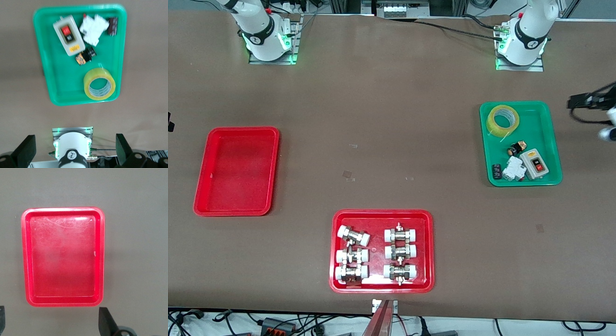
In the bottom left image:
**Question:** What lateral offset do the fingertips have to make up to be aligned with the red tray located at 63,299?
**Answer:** That's 1.3 cm right.

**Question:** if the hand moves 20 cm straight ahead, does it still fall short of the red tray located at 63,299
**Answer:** yes

